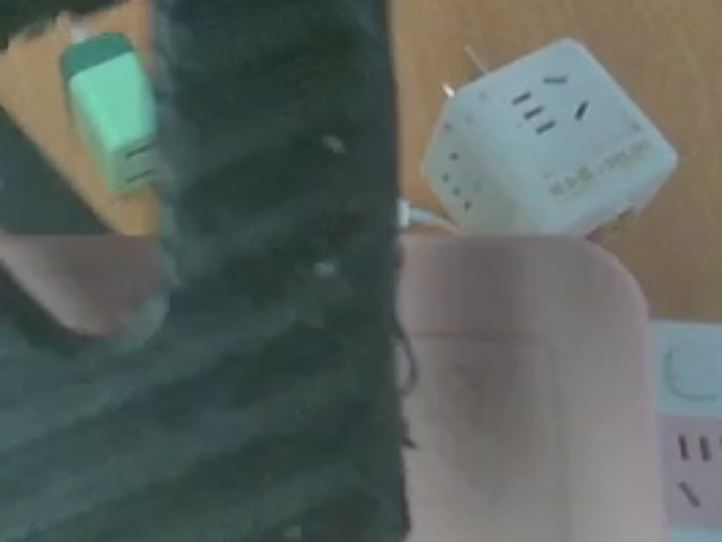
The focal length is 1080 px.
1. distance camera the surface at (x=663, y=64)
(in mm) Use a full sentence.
The camera is separated from the surface at (x=663, y=64) by 448 mm.
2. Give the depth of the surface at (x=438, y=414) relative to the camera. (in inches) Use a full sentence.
The surface at (x=438, y=414) sits 3.1 in from the camera.
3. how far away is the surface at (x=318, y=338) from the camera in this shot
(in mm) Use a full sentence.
The surface at (x=318, y=338) appears at a camera distance of 47 mm.
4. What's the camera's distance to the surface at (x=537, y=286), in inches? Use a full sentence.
The surface at (x=537, y=286) is at a depth of 3.2 in.
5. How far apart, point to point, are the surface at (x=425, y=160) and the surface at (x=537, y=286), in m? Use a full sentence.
The surface at (x=425, y=160) and the surface at (x=537, y=286) are 0.315 m apart.
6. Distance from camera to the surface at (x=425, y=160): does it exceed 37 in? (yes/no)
No
